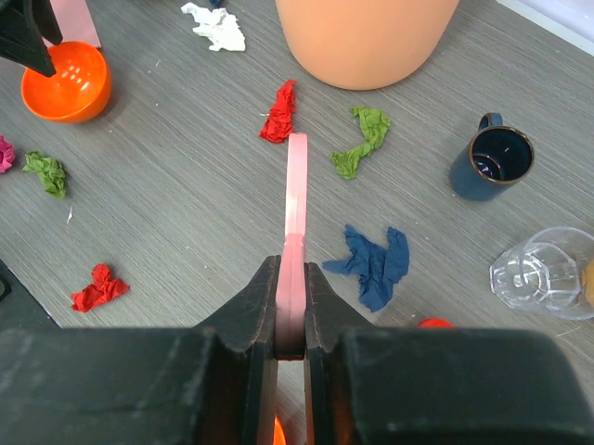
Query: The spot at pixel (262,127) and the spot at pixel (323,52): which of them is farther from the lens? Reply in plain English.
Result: The spot at pixel (262,127).
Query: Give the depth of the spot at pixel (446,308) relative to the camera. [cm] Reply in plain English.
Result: 40.6cm from the camera.
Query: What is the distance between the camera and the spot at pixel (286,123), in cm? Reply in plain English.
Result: Maybe 45.6cm.
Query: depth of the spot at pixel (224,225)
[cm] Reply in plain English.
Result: Roughly 45.0cm from the viewpoint.
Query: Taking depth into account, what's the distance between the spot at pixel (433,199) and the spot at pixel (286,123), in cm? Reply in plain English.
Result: It's about 20.3cm.
